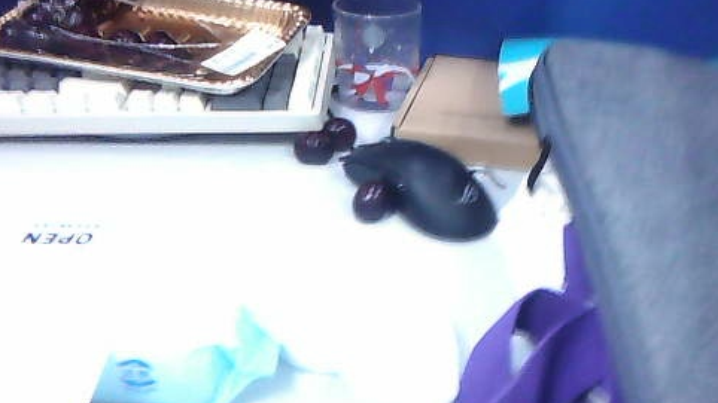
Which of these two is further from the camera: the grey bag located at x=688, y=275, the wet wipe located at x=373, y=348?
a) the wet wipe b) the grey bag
a
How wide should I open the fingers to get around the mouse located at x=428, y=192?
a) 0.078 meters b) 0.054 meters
b
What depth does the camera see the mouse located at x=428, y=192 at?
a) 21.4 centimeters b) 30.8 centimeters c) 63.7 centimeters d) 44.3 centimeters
d
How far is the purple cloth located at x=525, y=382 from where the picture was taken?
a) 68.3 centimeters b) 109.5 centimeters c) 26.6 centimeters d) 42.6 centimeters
c
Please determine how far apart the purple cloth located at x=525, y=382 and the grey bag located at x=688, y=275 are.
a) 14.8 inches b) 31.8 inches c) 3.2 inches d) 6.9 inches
c
